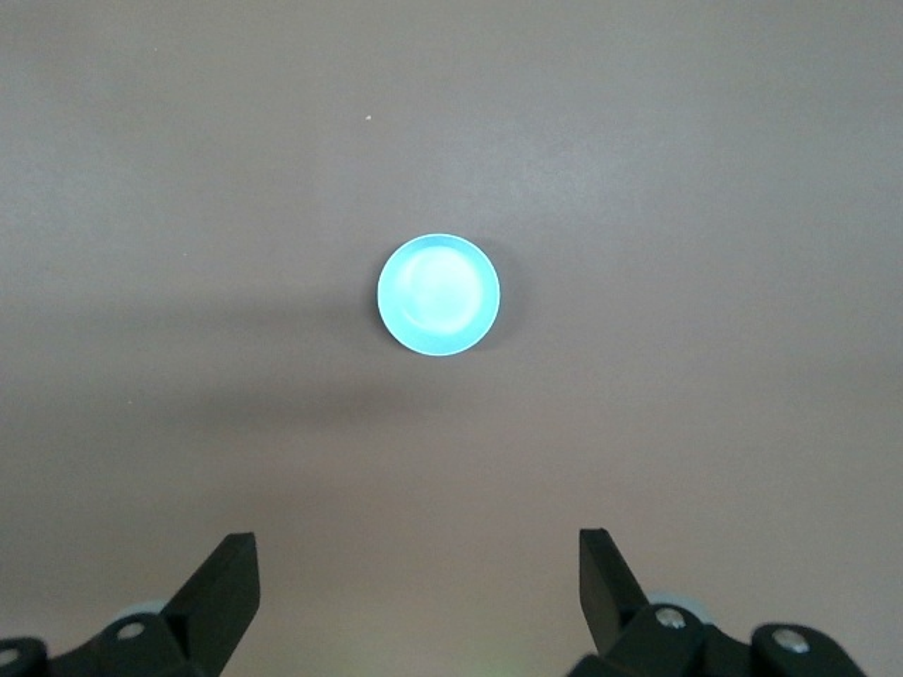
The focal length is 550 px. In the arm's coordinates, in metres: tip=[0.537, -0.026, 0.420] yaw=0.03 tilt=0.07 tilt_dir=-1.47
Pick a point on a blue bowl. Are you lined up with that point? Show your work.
Blue bowl: at (438, 289)
Spot straight below the gripper: (438, 325)
Gap right in the picture ≈ 0.000 m
Gap up in the picture ≈ 0.038 m
Picture right, in the arm's axes = (cos(yaw), sin(yaw)) = (cos(0.03), sin(0.03)) = (1.000, 0.030)
Picture up, in the arm's axes = (-sin(yaw), cos(yaw)) = (-0.030, 1.000)
Move = gap right · picture right + gap up · picture up = 0.000 · (1.000, 0.030) + 0.038 · (-0.030, 1.000) = (-0.001, 0.038) m
Target = tip + move = (0.537, -0.026) + (-0.001, 0.038) = (0.536, 0.012) m
Distance to move = √((-0.001)² + 0.038²) = 0.038 m
Lined up (within 0.02 m)? 0.038 ≥ 0.02, so no
